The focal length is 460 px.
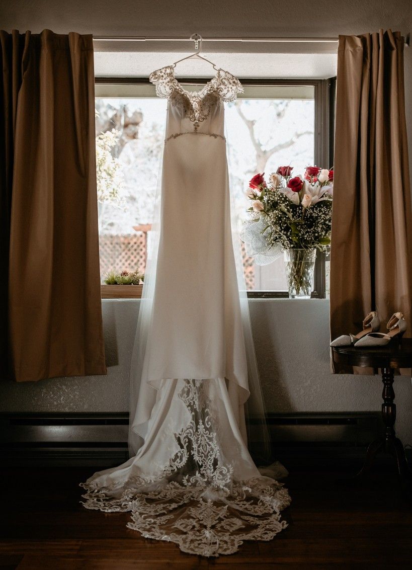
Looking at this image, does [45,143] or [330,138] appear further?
[330,138]

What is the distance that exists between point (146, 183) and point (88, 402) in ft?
4.63

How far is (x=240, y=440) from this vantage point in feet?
6.83

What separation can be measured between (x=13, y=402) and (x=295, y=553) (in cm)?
161

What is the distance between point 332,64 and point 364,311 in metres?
1.45

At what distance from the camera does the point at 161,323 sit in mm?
2131

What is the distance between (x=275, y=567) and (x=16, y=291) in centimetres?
169

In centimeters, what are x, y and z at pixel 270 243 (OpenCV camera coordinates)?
(36, -23, 258)

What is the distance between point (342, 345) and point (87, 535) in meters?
1.31

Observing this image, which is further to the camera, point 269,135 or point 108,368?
point 269,135

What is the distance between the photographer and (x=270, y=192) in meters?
2.49

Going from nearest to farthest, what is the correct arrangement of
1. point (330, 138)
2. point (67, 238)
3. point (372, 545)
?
point (372, 545)
point (67, 238)
point (330, 138)

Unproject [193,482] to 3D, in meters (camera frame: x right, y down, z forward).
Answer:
(-0.06, 0.89, 2.10)

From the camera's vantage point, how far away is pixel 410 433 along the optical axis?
8.15 feet

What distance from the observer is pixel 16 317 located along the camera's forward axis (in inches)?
91.7

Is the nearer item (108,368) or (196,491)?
(196,491)

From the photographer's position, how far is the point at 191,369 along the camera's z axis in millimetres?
2088

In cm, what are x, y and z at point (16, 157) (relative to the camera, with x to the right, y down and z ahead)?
(-95, -64, 233)

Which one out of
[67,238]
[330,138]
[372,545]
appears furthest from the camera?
[330,138]

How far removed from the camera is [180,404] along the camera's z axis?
2129 mm

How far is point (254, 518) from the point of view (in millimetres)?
1837

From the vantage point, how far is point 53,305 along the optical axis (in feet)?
7.88

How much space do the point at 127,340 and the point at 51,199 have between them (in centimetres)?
83
